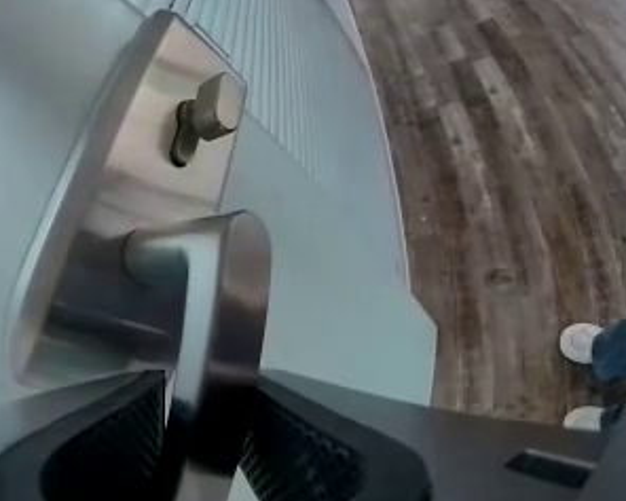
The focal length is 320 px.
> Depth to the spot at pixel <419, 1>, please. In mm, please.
1419 mm.
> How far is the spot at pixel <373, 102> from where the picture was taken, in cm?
129.2 cm.
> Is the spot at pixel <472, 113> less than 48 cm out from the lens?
No.
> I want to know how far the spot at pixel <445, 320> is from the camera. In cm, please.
96.1 cm.
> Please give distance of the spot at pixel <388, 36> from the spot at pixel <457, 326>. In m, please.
1.319 m.
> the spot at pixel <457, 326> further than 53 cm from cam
Yes.
